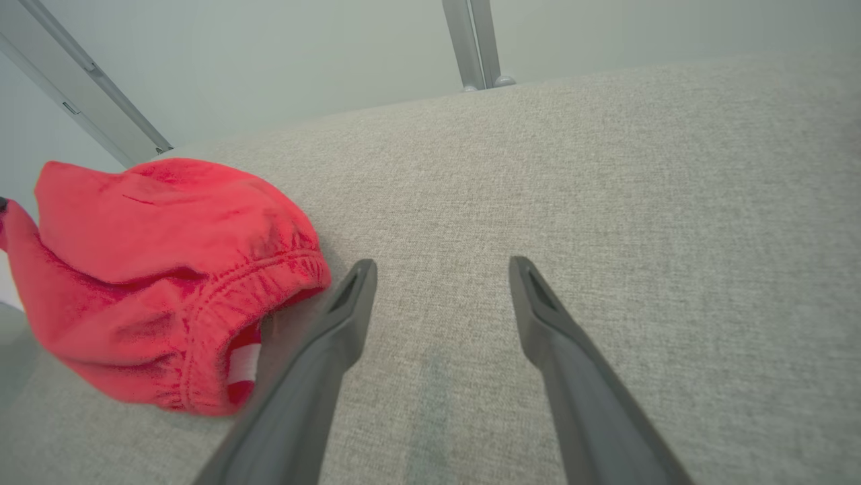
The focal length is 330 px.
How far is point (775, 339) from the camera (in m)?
0.10
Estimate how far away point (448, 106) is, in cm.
30.4
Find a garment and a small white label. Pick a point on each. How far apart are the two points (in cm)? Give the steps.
Garment: at (155, 269), depth ≈ 13.6 cm
Small white label: at (244, 364), depth ≈ 14.6 cm
Difference in the image plane ≈ 5.4 cm
Depth difference = 14.6 − 13.6 = 1.0 cm
Distance = √(difference in the image plane² + depth difference²) = √(5.4² + 1.0²) = 5.5 cm
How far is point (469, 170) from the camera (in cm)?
21.1
